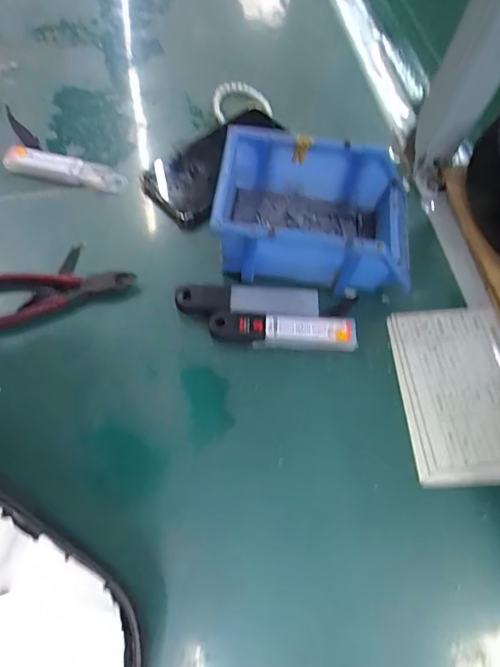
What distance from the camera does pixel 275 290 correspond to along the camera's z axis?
0.406 metres

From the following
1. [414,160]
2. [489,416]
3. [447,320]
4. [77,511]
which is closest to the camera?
[77,511]

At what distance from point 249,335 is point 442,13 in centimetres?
51.5

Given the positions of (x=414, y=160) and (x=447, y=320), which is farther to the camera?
(x=414, y=160)

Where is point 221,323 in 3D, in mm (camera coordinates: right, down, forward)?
(-25, -9, 387)

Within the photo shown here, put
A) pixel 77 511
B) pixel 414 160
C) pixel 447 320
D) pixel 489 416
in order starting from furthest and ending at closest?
pixel 414 160
pixel 447 320
pixel 489 416
pixel 77 511

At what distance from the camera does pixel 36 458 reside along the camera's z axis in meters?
0.341

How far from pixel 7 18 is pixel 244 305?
1.777ft

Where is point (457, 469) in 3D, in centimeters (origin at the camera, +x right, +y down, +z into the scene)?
(16.7, 10.9, 35.2)

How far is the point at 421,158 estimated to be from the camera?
19.15 inches

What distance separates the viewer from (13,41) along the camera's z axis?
22.27 inches

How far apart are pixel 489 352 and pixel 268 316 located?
0.205m

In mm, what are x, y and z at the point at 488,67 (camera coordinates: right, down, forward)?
(218, -243, 401)

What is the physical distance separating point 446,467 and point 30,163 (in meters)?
0.490

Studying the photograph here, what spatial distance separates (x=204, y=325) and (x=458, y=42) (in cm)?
34.6

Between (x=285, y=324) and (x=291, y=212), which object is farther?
(x=291, y=212)

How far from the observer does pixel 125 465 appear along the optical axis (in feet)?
1.141

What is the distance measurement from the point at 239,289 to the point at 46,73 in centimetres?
39.6

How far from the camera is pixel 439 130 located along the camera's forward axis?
461mm

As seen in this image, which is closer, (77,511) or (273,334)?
(77,511)

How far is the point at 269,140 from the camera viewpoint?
1.328 ft

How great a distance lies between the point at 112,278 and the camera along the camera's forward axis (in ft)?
1.335

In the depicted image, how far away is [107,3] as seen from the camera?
0.609 m
